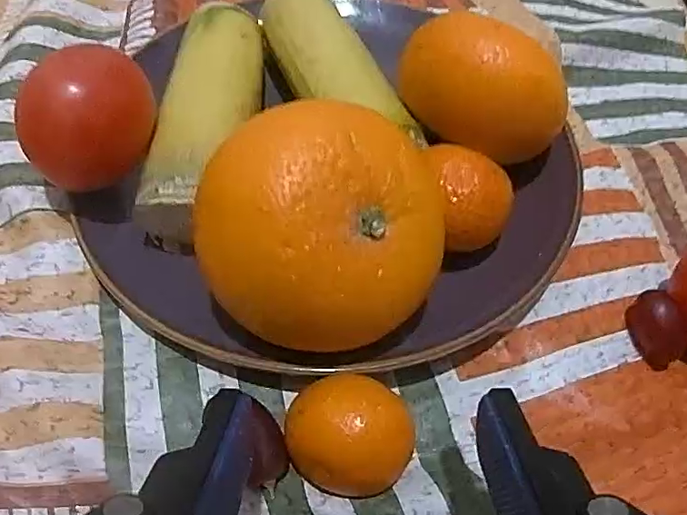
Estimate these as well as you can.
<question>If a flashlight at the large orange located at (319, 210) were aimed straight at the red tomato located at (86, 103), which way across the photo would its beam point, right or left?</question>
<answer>left</answer>
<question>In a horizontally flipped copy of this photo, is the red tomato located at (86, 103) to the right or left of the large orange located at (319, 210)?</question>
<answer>right</answer>
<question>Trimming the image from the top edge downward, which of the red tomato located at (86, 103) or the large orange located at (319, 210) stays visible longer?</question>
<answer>the large orange</answer>
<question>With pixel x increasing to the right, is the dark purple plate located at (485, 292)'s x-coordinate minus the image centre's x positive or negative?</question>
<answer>positive</answer>
